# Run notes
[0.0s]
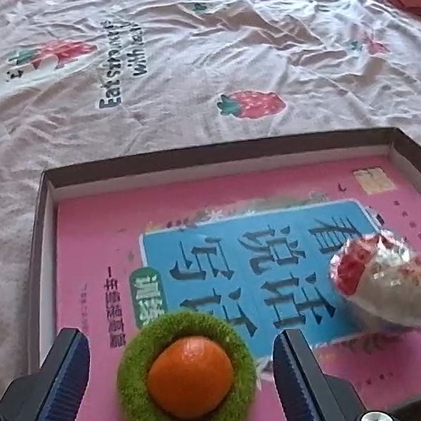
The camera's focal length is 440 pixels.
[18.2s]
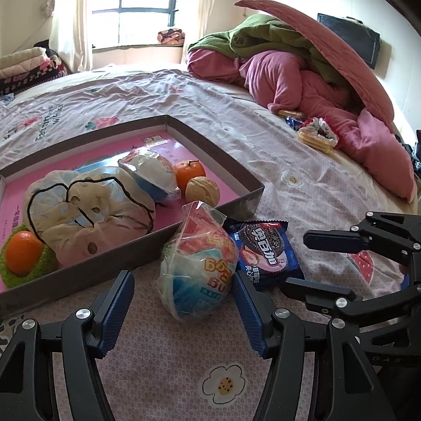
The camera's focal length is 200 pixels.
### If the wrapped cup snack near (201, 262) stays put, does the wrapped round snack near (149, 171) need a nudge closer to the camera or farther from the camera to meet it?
Closer

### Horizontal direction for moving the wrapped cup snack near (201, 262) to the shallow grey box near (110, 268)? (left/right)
Left

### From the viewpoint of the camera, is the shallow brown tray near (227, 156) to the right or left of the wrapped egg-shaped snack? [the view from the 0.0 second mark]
Left

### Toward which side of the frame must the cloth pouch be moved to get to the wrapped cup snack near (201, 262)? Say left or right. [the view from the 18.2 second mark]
Right

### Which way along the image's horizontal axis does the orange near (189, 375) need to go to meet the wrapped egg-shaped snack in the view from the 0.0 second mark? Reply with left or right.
Right

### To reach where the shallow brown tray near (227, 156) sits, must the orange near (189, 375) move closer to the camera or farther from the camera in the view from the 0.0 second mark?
Farther

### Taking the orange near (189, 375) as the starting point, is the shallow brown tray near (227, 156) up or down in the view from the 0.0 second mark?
Up

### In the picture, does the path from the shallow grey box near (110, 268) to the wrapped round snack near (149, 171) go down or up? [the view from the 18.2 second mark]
Up

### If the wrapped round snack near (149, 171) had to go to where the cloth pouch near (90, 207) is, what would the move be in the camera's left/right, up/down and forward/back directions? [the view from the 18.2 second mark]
Left 4.9 centimeters, down 3.1 centimeters and back 1.0 centimeters

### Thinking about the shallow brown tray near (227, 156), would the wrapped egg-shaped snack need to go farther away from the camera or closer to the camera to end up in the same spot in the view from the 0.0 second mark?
Farther

